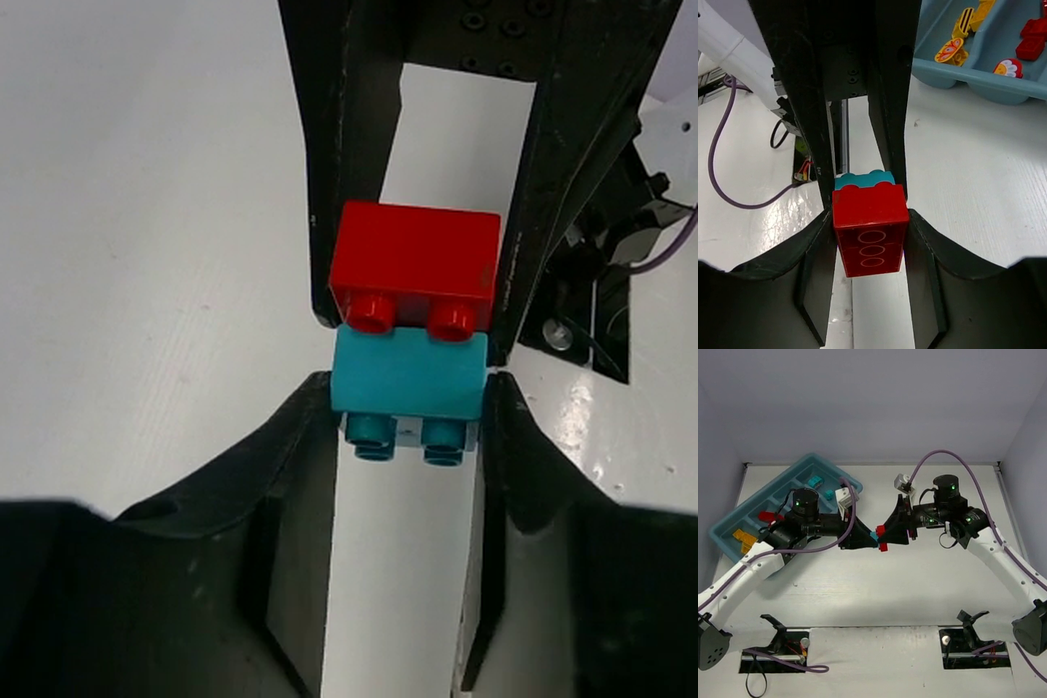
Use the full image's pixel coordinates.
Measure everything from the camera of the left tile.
> I'm about to grab the teal lego at (410, 387). How wide is it? Report lengths in cm. Leave out the unit.
2.9
> How far is the teal lego at (410, 387) located from the red lego at (412, 261)? Report lengths in cm. Leave out the unit.
2.4
